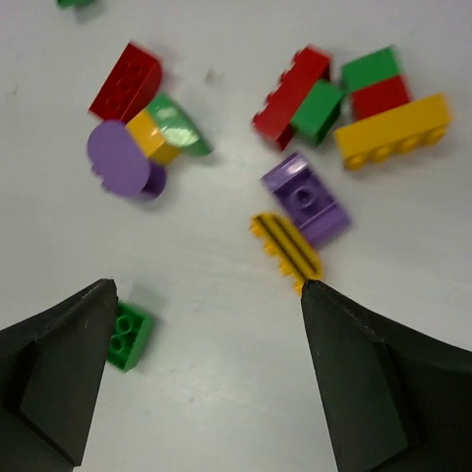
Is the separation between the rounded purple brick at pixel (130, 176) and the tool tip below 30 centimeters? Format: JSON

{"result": true}

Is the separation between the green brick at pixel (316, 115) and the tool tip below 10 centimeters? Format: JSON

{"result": false}

